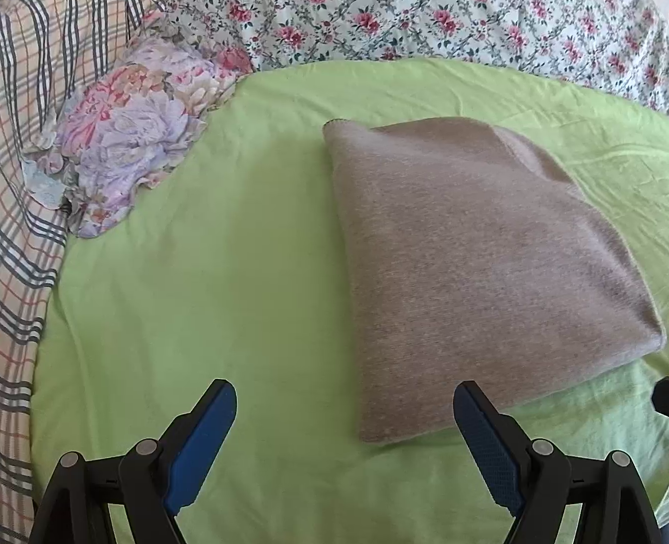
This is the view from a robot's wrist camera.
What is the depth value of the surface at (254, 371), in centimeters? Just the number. 19.9
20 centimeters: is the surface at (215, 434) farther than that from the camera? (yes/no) no
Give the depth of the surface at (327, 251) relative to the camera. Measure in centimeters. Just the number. 26.0
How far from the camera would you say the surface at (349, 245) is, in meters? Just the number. 0.217
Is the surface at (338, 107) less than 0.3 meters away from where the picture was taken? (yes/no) no
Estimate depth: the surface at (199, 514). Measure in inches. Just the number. 5.2
